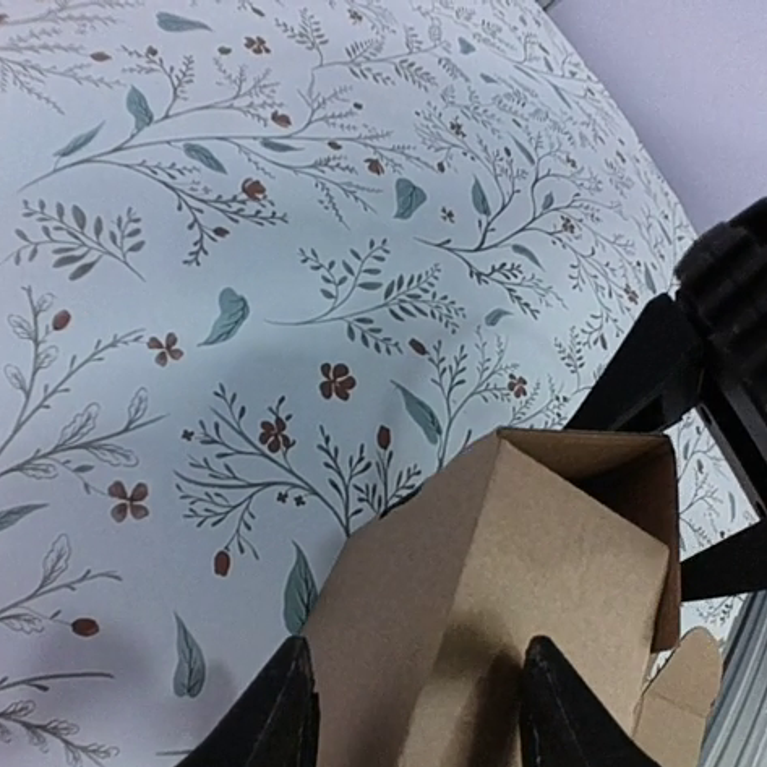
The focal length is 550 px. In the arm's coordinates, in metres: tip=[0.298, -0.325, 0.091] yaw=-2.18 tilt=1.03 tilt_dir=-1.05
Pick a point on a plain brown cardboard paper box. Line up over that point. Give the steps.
Plain brown cardboard paper box: pixel (503, 555)
Going straight down, the gripper lands at: (418, 666)
Offset right in the picture ≈ 0.013 m
Offset up in the picture ≈ 0.021 m
Picture right, in the arm's axes = (cos(yaw), sin(yaw)) = (cos(-2.18), sin(-2.18)) = (-0.572, -0.820)
Picture up, in the arm's axes = (-sin(yaw), cos(yaw)) = (0.820, -0.572)
Move = offset right * picture right + offset up * picture up = 0.013 * (-0.572, -0.820) + 0.021 * (0.820, -0.572) = (0.010, -0.023) m
New position = tip + move = (0.298, -0.325) + (0.010, -0.023) = (0.308, -0.348) m
Length of the move = sqrt(0.010^2 + (-0.023)^2) = 0.025 m
Lined up before the move (within 0.02 m)? 0.025 >= 0.02, so no
